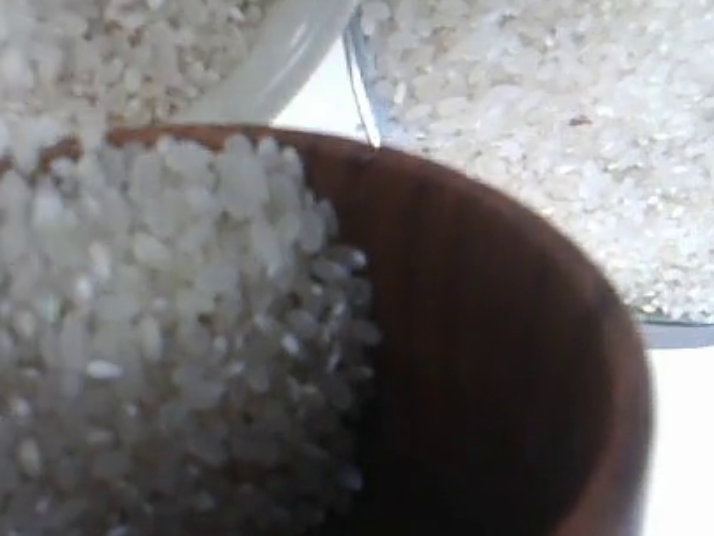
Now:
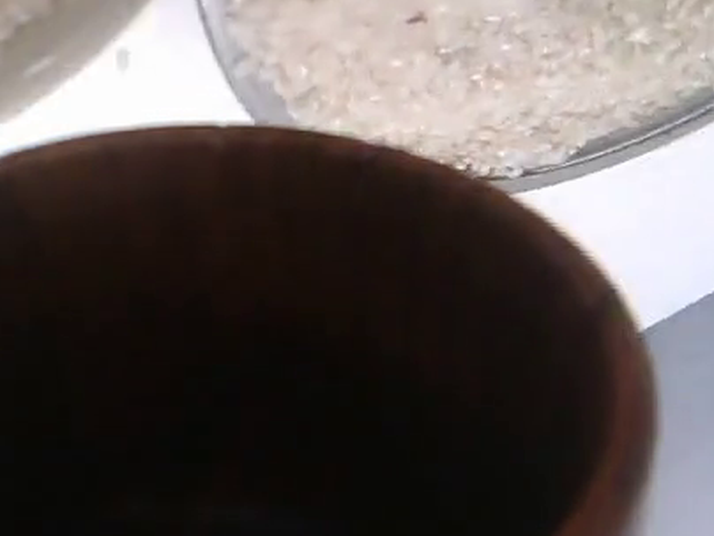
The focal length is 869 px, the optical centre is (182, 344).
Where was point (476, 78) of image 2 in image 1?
[652, 202]
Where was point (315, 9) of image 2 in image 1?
[475, 107]
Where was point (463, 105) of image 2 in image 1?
[643, 228]
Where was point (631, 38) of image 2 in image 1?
out of view
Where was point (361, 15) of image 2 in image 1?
[522, 114]
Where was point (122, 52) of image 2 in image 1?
hidden
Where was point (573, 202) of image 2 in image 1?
out of view
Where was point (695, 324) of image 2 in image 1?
out of view
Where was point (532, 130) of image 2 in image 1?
out of view
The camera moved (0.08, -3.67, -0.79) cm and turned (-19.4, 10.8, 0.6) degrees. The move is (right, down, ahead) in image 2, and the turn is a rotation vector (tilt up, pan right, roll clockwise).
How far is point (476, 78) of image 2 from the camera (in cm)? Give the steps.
In image 1: (652, 202)
Lens distortion: small
Without the rotation = (652, 202) rotated by (19.4, -10.8, -0.6) degrees = (495, -109)
Disparity in y = -109 − 78 = -187 px
Pixels from centre = -109 − 344 = -453 px
Depth = (focal length × move down − pixels from centre × move ahead) ÷ disparity = (869 × (-3.67) − (-453) × (-0.79)) ÷ (-187) = (-3189.23 − 357.87) ÷ (-187) = -3547.1 ÷ (-187) = 19.0 cm
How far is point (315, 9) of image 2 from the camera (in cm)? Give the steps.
In image 1: (475, 107)
Lens distortion: small
Without the rotation = (475, 107) rotated by (19.4, -10.8, -0.6) degrees = (329, -238)
Disparity in y = -238 − 9 = -247 px
Pixels from centre = -238 − 344 = -582 px
Depth = (focal length × move down − pixels from centre × move ahead) ÷ disparity = (869 × (-3.67) − (-582) × (-0.79)) ÷ (-247) = (-3189.23 − 459.78) ÷ (-247) = -3649.01 ÷ (-247) = 14.8 cm
